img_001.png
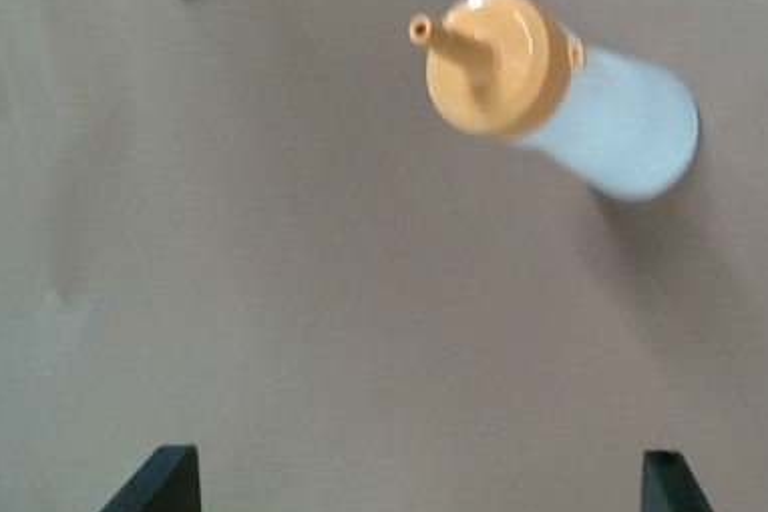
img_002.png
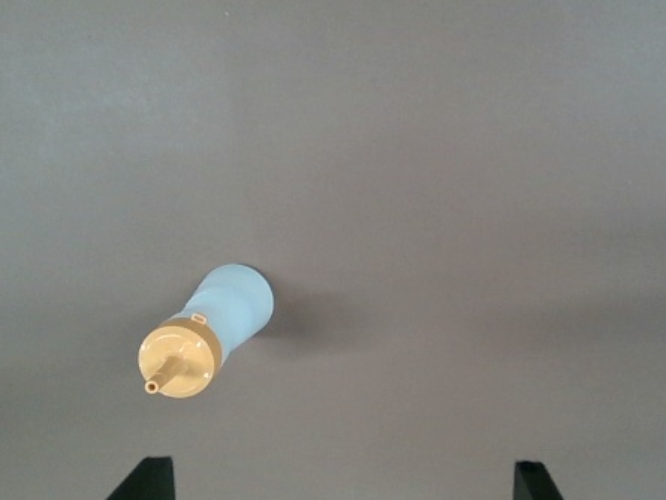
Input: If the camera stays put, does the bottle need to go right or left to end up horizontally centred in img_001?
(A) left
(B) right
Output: A
